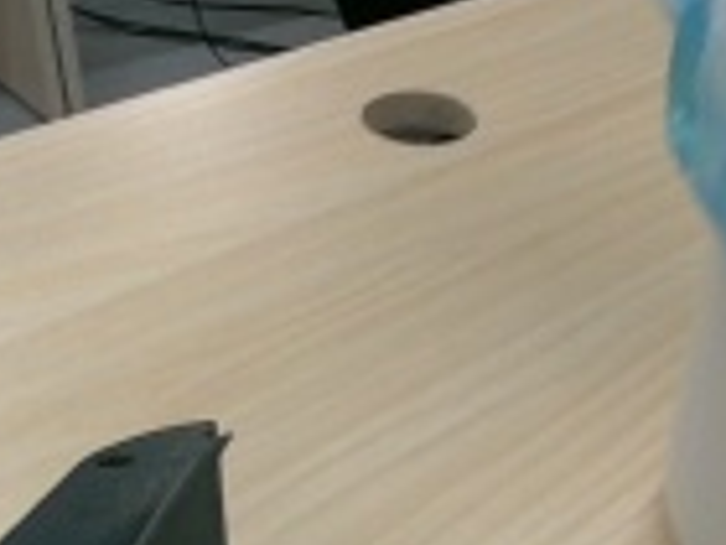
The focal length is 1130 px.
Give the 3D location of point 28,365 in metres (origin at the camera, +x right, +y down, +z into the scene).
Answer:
(-0.099, 0.029, 0.354)

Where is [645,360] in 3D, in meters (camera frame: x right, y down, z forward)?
(0.093, 0.029, 0.362)

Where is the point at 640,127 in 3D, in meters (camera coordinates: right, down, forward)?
(0.122, -0.063, 0.490)

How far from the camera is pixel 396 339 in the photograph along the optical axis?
36.8 cm

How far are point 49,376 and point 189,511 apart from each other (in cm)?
27.1

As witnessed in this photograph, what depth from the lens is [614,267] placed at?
0.406 meters

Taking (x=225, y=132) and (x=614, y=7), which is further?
(x=614, y=7)

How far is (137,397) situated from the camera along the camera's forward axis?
1.128ft

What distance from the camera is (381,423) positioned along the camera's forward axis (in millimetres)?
337

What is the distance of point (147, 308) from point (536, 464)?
138 millimetres

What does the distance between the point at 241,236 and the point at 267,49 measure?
157.5 cm

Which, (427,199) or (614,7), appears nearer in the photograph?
(427,199)

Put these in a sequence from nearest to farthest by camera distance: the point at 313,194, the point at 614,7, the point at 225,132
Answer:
the point at 313,194 < the point at 225,132 < the point at 614,7

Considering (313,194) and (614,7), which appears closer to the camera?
(313,194)

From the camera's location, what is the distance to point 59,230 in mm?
412

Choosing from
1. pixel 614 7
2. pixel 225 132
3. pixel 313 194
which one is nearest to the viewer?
pixel 313 194

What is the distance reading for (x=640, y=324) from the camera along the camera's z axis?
37.8 centimetres

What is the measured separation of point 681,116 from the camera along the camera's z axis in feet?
0.705

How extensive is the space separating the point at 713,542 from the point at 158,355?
180 mm

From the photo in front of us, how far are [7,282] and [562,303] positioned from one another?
183 mm

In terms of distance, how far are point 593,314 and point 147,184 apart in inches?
6.82

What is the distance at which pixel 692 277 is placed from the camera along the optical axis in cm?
40.1

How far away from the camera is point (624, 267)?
15.97 inches
